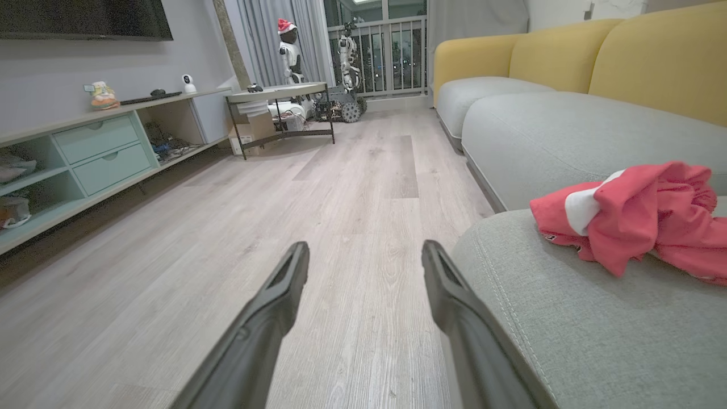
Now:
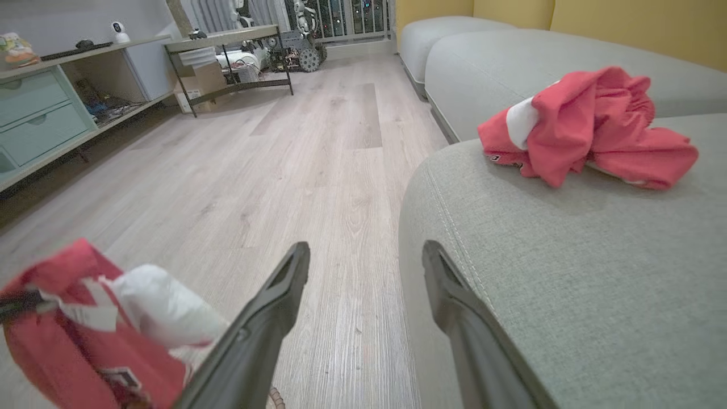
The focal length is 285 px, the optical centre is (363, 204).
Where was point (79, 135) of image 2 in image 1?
[143, 171]
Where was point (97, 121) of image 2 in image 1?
[160, 159]
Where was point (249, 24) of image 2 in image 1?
[299, 79]
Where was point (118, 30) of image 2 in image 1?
[187, 82]
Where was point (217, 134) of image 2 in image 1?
[263, 177]
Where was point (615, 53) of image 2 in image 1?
[662, 121]
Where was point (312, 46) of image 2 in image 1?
[354, 100]
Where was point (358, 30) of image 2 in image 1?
[397, 86]
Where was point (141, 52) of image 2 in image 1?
[204, 101]
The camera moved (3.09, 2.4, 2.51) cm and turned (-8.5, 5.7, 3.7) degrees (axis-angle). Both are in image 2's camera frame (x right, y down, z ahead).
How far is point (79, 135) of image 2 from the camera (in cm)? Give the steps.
Same point in image 1: (143, 171)
Lens distortion: too large to triangulate
Depth by eye ≈ 137.0 cm
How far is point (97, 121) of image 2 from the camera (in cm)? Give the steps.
Same point in image 1: (160, 159)
Lens distortion: too large to triangulate
Depth by eye ≈ 152.5 cm
